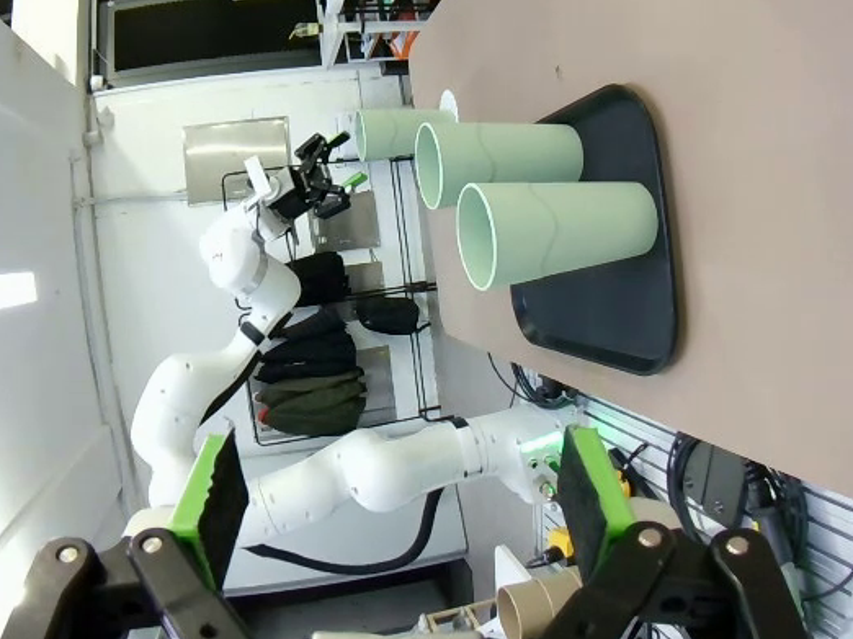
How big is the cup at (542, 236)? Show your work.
True size ≈ 17.2 cm
Edges: (458, 236), (656, 236)
Size in the image = 656 - 458 = 198 px
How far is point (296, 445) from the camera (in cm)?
422.6
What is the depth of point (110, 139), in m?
3.876
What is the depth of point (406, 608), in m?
4.706
